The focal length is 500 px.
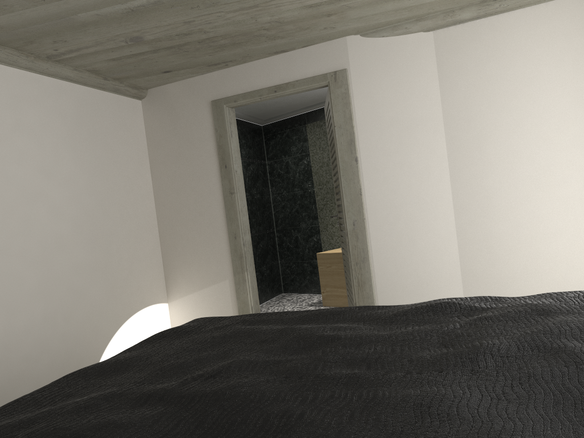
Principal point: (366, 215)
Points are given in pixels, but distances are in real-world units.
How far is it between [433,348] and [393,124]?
276cm

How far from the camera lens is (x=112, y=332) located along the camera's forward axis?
4.52 m

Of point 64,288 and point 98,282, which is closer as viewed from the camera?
point 64,288

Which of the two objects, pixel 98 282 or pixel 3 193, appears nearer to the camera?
pixel 3 193

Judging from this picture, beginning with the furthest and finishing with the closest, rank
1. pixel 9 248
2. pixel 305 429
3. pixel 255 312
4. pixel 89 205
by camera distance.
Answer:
1. pixel 255 312
2. pixel 89 205
3. pixel 9 248
4. pixel 305 429

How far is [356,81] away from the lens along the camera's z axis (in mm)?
4327

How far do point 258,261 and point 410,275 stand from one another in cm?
381

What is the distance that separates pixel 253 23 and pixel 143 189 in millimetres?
2323

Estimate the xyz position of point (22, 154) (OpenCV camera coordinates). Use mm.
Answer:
(-2644, -464, 3829)

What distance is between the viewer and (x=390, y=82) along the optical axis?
426 centimetres

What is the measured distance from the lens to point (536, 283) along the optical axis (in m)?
3.98

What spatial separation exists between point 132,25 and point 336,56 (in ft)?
5.33

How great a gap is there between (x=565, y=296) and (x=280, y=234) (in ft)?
20.7

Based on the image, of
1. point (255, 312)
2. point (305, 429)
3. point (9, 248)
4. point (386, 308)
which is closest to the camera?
point (305, 429)

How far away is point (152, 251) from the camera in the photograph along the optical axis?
5188 millimetres

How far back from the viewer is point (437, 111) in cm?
418

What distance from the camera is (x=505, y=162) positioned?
4.01 metres

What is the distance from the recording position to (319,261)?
677cm

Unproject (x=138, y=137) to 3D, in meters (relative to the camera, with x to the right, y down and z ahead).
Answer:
(-2.37, -0.81, 5.18)

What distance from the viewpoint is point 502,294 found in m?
4.09

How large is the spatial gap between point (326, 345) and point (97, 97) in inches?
155

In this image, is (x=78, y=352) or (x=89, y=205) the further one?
(x=89, y=205)

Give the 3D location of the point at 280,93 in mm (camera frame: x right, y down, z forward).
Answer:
(-793, -1124, 4611)
